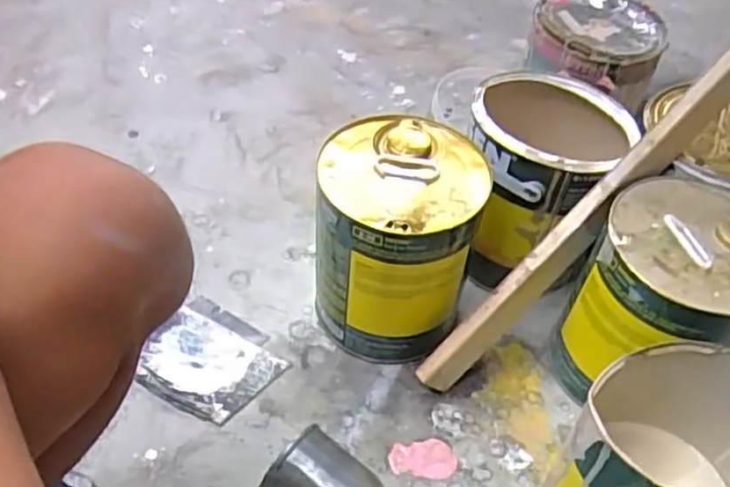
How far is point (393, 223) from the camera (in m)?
0.63
